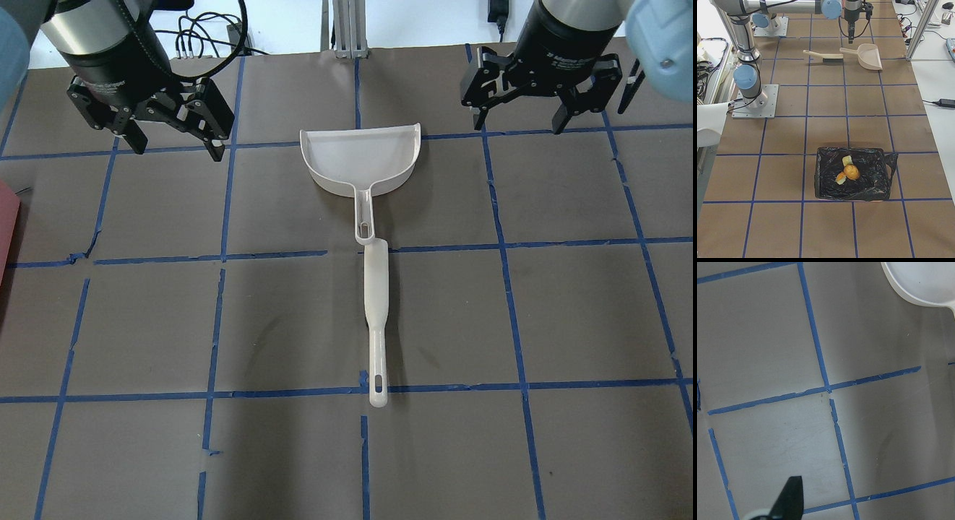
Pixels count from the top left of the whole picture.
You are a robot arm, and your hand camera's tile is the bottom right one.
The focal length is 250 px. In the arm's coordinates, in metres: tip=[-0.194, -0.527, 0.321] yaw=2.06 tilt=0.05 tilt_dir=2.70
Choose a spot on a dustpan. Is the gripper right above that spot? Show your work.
Dustpan: at (942, 283)
Where the gripper would land: (858, 407)
Offset right in the image ≈ 0.161 m
Offset up in the image ≈ 0.230 m
Image right, in the arm's axes = (cos(yaw), sin(yaw)) = (cos(2.06), sin(2.06)) = (-0.470, 0.883)
Image up, in the arm's axes = (-sin(yaw), cos(yaw)) = (-0.883, -0.470)
Move = offset right × image right + offset up × image up = 0.161 × (-0.470, 0.883) + 0.230 × (-0.883, -0.470) = (-0.279, 0.034) m
Target = tip + move = (-0.194, -0.527) + (-0.279, 0.034) = (-0.473, -0.493) m
Length of the move = √((-0.279)² + 0.034²) = 0.281 m
Lined up (within 0.02 m)? 0.281 ≥ 0.02, so no
